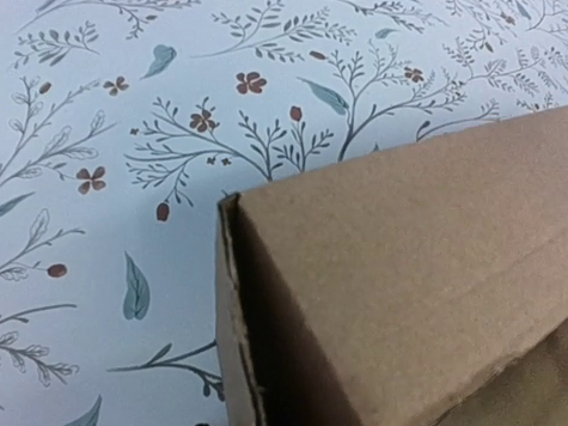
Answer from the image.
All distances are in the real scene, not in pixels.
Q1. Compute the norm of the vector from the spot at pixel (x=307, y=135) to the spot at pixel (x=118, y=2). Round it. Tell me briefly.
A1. Roughly 15 cm in a straight line.

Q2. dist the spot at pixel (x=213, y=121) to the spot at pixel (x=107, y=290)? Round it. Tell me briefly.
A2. roughly 9 cm

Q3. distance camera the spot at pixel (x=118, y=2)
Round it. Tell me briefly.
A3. Depth: 21 cm.

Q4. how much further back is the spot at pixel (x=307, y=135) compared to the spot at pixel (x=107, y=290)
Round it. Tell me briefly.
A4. Estimated 5 cm.

